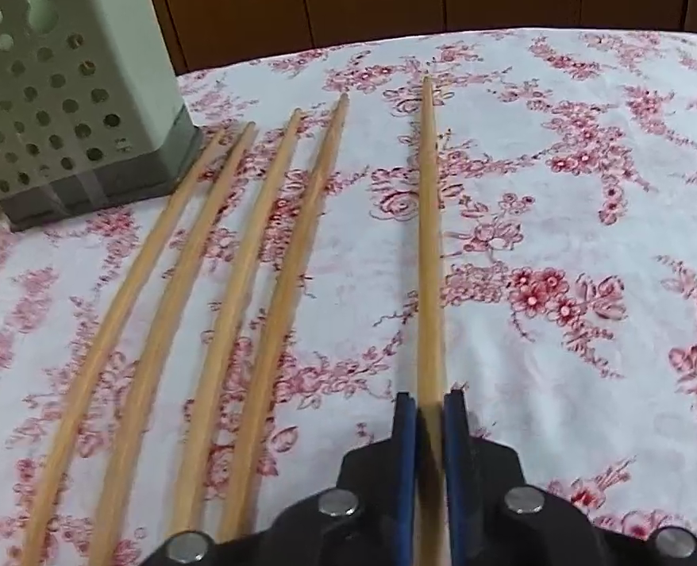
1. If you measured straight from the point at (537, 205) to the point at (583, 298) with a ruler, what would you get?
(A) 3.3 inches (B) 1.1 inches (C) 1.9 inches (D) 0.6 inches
C
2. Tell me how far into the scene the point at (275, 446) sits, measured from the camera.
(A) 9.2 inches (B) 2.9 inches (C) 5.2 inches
C
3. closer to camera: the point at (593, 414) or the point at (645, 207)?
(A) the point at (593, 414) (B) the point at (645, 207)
A
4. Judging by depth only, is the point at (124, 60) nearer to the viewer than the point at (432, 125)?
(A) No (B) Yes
B
